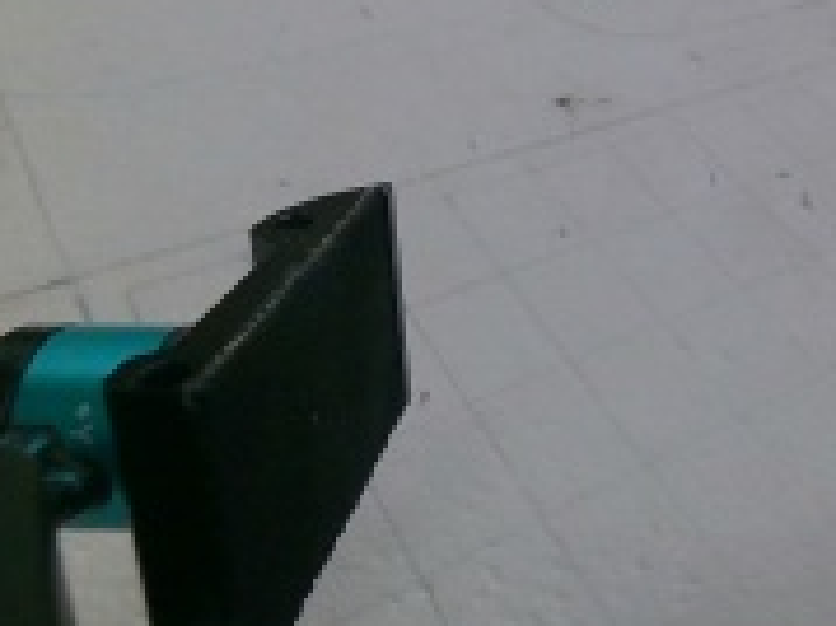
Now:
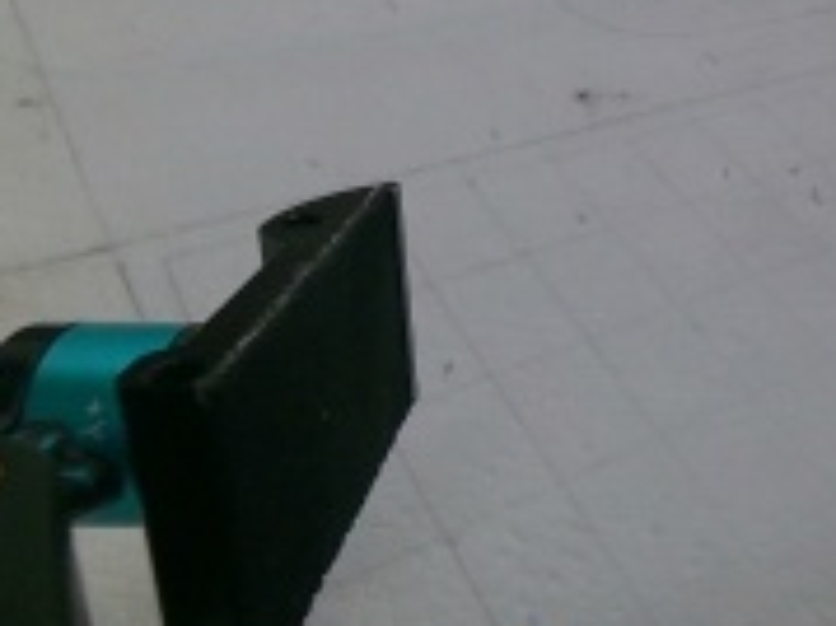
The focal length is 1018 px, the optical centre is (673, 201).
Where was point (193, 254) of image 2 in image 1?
[156, 284]
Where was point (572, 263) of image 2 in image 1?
[553, 281]
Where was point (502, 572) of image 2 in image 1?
[481, 616]
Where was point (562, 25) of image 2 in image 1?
[542, 28]
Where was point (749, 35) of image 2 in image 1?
[735, 31]
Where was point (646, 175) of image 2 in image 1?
[630, 184]
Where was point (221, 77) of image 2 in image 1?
[188, 93]
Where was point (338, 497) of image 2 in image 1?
on the gripper
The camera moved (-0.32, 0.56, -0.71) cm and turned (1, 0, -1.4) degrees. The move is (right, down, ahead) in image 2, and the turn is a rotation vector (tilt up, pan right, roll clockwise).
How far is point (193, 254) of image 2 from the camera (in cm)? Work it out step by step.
Match in image 1: (156, 284)
Lens distortion: small
With the camera's turn undone = (156, 284) rotated by (-1, 0, 1.4) degrees = (153, 289)
Shift in x = 153 - 193 = -40 px
Pixels from centre = 153 - 673 = -520 px
Depth = (focal length * move right - pixels from centre * move ahead) / shift = (1018 * (-0.32) - (-520) * (-0.71)) / (-40) = (-325.76 - 369.2) / (-40) = -694.96 / (-40) = 17.4 cm
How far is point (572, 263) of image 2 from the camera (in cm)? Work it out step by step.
Match in image 1: (553, 281)
Lens distortion: small
With the camera's turn undone = (553, 281) rotated by (-1, 0, 1.4) degrees = (551, 296)
Shift in y = 296 - 263 = 33 px
Pixels from centre = 296 - 201 = 95 px
Depth = (focal length * move down - pixels from centre * move ahead) / shift = (1018 * 0.56 - 95 * (-0.71)) / 33 = (570.08 - (-67.45)) / 33 = 637.53 / 33 = 19.3 cm
